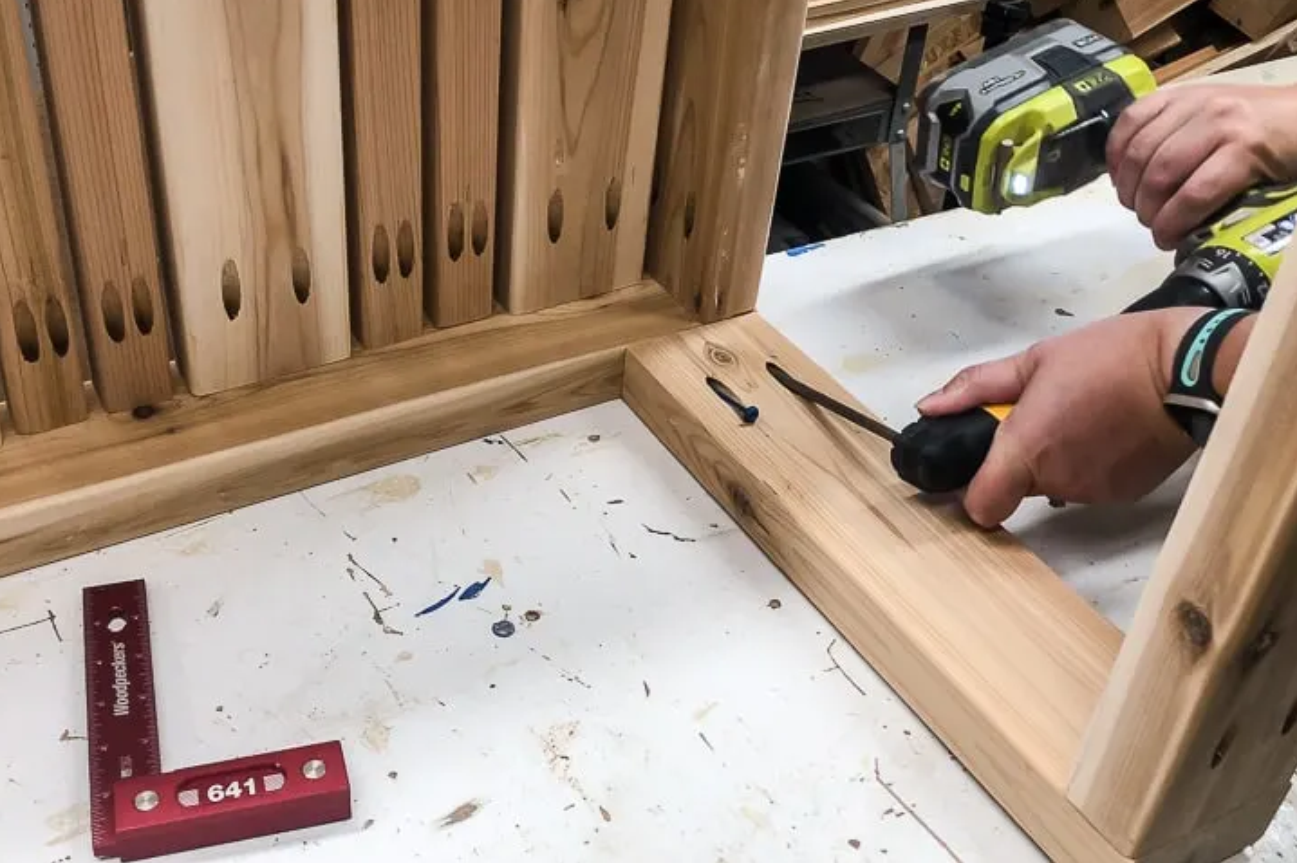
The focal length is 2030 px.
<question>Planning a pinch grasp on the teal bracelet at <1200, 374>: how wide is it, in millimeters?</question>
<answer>20 mm or so.</answer>
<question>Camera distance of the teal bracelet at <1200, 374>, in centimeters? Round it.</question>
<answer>Close to 97 cm.</answer>
